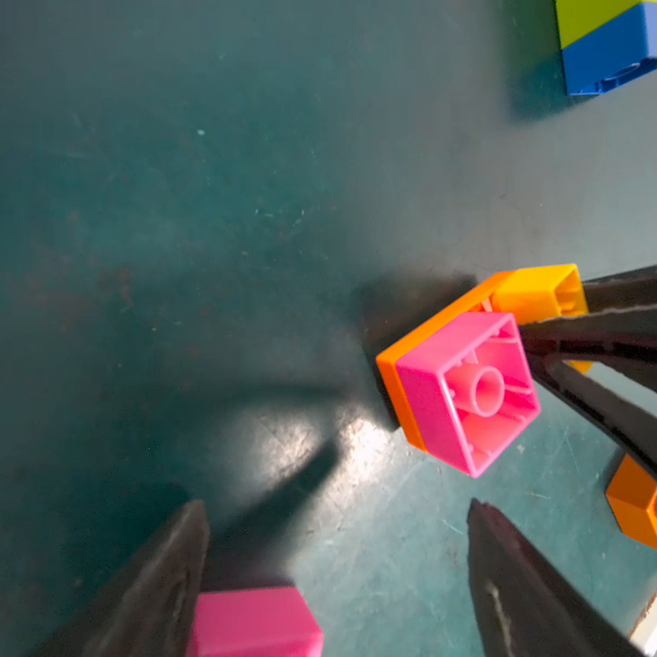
Is the target, the loose magenta brick @ x=257, y=622, left or right of where the fingers are? Answer: left
Vertically, in the gripper's view, how far is the loose magenta brick @ x=257, y=622 from the jaws' center line? In cm, please. Count up as positive. Answer: -1.4
